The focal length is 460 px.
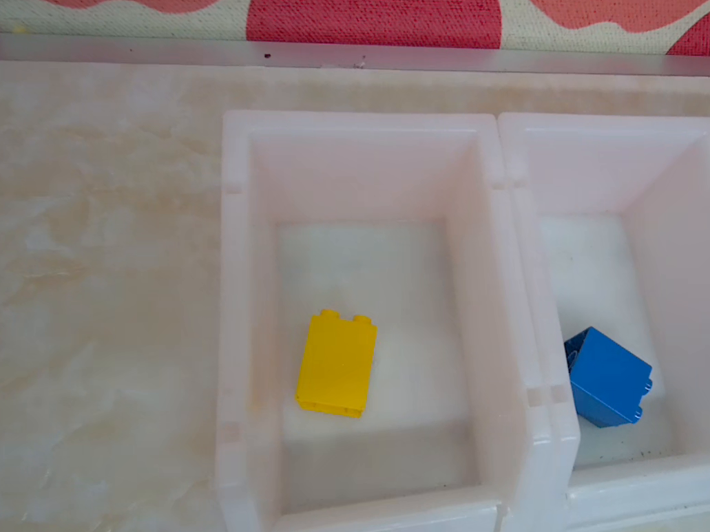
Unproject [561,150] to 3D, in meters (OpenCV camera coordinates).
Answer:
(0.104, -0.054, 0.222)

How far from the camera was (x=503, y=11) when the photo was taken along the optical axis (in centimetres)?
34.1

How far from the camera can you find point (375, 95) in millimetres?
317

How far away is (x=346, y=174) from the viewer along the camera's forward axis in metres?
0.237

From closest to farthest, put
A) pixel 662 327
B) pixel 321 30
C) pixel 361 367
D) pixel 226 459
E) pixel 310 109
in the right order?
1. pixel 226 459
2. pixel 361 367
3. pixel 662 327
4. pixel 310 109
5. pixel 321 30

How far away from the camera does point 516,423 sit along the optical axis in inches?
6.78

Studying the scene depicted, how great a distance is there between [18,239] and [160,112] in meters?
0.098

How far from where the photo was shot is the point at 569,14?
34.1 centimetres

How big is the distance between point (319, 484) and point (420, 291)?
0.110m

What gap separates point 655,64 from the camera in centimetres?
35.7

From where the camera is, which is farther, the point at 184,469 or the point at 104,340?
the point at 104,340

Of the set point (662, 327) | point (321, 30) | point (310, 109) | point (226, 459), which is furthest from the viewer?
point (321, 30)

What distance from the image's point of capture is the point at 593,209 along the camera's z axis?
0.909 ft

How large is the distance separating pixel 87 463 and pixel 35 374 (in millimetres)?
49

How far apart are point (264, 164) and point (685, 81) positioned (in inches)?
12.81

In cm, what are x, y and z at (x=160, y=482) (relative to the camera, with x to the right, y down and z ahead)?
(-9.0, 9.7, 23.1)

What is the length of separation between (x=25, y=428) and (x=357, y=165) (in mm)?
194

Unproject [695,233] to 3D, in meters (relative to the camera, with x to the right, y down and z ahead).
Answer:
(0.180, -0.017, 0.219)

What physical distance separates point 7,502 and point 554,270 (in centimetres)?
29.4

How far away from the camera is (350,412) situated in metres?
0.219

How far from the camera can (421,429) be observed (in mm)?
236

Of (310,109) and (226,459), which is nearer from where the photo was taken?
(226,459)

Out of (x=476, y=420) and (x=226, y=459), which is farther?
(x=476, y=420)
